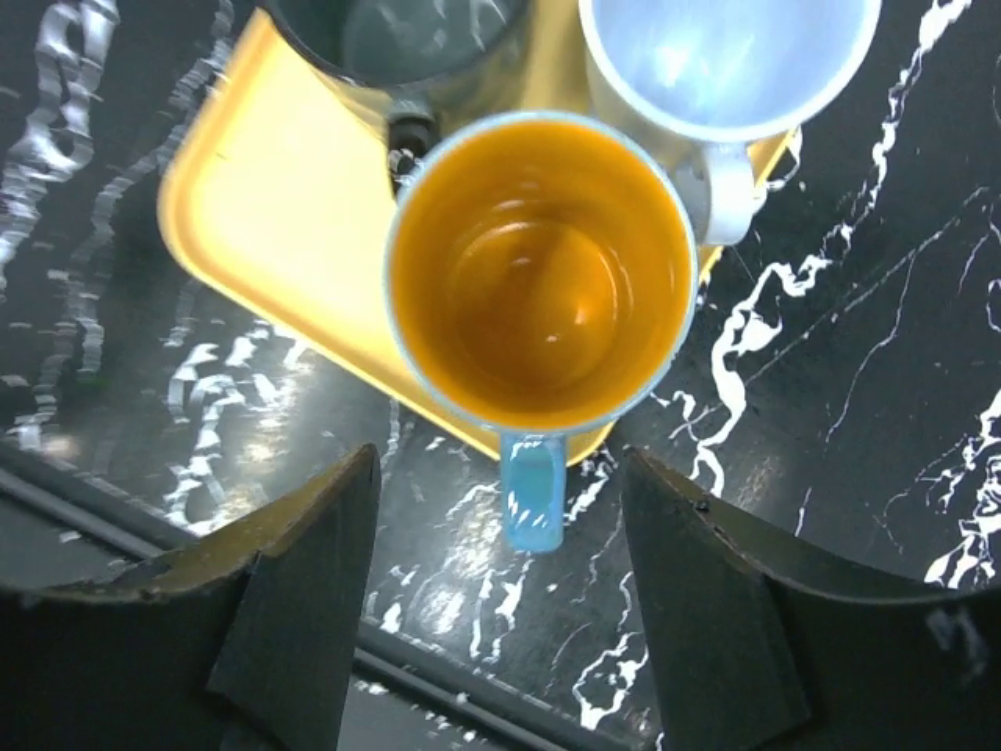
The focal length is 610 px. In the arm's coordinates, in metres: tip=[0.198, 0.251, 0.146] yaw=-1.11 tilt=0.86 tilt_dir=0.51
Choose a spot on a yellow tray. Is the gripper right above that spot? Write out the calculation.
Yellow tray: at (276, 202)
Where the gripper would land: (506, 449)
Error right in the picture: about -0.109 m
Error up in the picture: about 0.099 m
Picture right, in the arm's axes = (cos(yaw), sin(yaw)) = (cos(-1.11), sin(-1.11)) = (0.445, -0.896)
Picture up, in the arm's axes = (-sin(yaw), cos(yaw)) = (0.896, 0.445)
Move = error right * picture right + error up * picture up = -0.109 * (0.445, -0.896) + 0.099 * (0.896, 0.445) = (0.040, 0.142) m
Goal = tip + move = (0.198, 0.251) + (0.040, 0.142) = (0.238, 0.393) m
Length of the move = sqrt(0.040^2 + 0.142^2) = 0.148 m
Lined up (within 0.02 m)? 0.148 >= 0.02, so no
